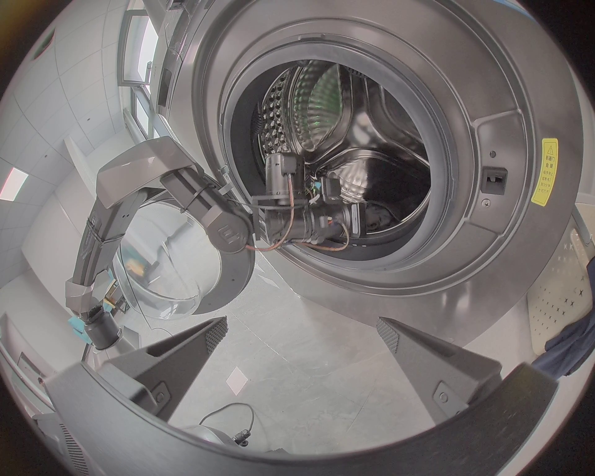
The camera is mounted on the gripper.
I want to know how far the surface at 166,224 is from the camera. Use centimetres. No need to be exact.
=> The camera sees the surface at 166,224 at a depth of 27 cm.
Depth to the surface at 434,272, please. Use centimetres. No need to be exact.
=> The surface at 434,272 sits 17 cm from the camera.
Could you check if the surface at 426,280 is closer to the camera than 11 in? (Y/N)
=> Y.
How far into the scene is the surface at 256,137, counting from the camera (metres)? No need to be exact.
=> From where the picture was taken, the surface at 256,137 is about 0.26 m away.
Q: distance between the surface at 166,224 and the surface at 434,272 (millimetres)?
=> As the crow flies, the surface at 166,224 to the surface at 434,272 is 466 mm.
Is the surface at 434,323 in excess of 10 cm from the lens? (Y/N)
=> Y.
